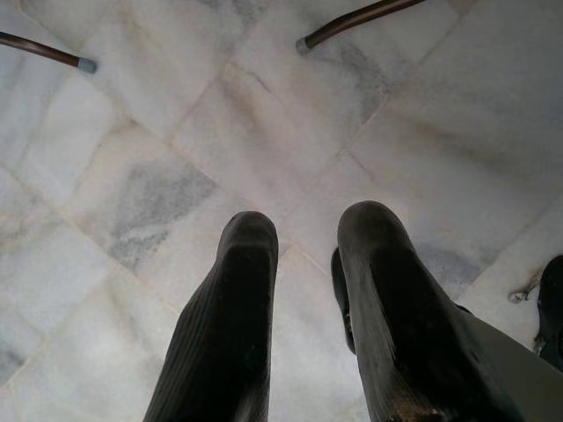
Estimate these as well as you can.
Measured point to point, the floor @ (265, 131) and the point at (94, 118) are 0.355 m apart.
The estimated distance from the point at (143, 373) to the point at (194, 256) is 0.260 m.
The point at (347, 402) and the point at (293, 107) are 0.549 m apart.
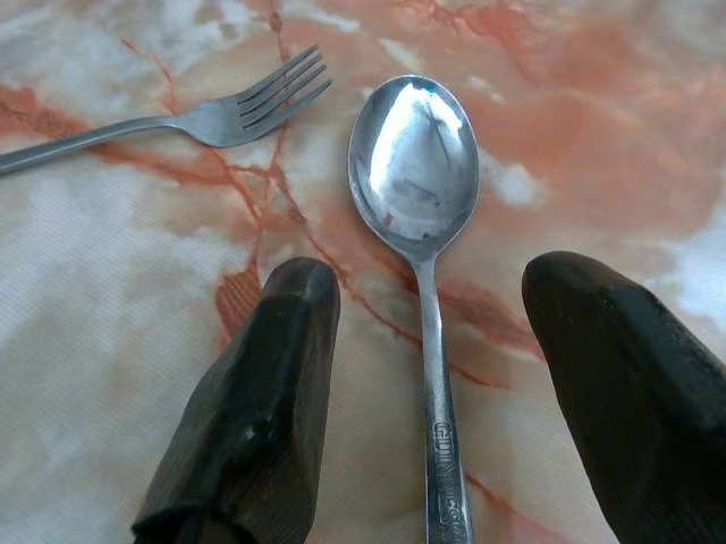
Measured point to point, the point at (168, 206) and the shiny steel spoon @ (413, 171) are 0.081 m apart.
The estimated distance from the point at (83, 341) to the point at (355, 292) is 0.078 m.
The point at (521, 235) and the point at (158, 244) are 0.114 m apart.
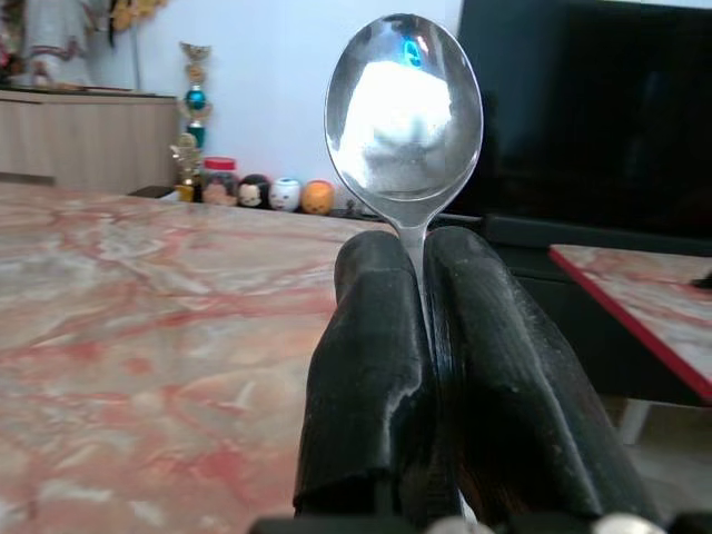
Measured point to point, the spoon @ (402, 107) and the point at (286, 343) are 0.319 m apart.
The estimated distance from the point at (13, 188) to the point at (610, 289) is 1.025 m.
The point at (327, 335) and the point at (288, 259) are 0.537 m apart.
